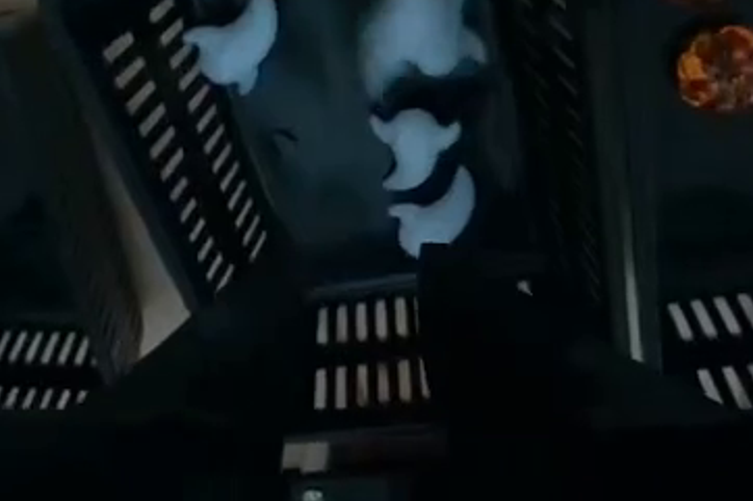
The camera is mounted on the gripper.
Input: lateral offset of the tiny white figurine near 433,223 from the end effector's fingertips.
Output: 0.031 m right
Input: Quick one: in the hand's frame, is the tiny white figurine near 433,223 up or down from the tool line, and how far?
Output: 0.033 m down
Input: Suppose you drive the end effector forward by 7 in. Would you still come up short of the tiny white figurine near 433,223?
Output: no
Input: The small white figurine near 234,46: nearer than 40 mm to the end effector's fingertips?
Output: no
